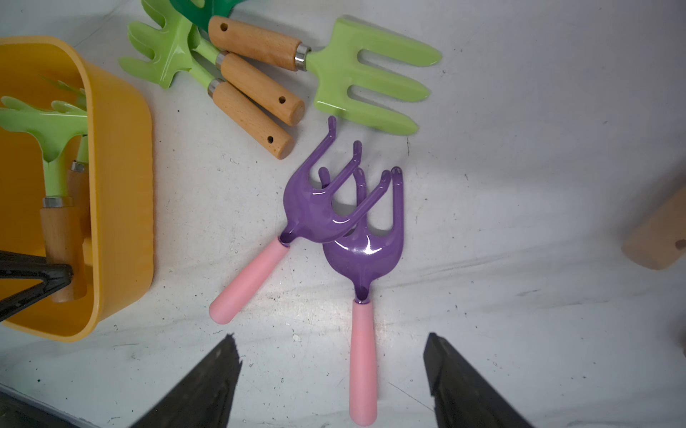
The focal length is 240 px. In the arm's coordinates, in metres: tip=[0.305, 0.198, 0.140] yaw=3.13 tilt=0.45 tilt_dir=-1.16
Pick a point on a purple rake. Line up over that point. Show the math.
Purple rake: pixel (363, 252)
Spot straight below the gripper: (361, 269)
Error right in the image ≈ 0.001 m
Error up in the image ≈ 0.013 m
Image right, in the arm's axes = (cos(yaw), sin(yaw)) = (cos(3.13), sin(3.13)) = (-1.000, 0.012)
Image up, in the arm's axes = (-sin(yaw), cos(yaw)) = (-0.012, -1.000)
Move = error right * image right + error up * image up = 0.001 * (-1.000, 0.012) + 0.013 * (-0.012, -1.000) = (-0.001, -0.013) m
New position = tip + move = (0.305, 0.198) + (-0.001, -0.013) = (0.304, 0.185) m
Distance to move = sqrt((-0.001)^2 + (-0.013)^2) = 0.013 m
Lined up before the move (within 0.02 m)? 0.013 < 0.02, so yes
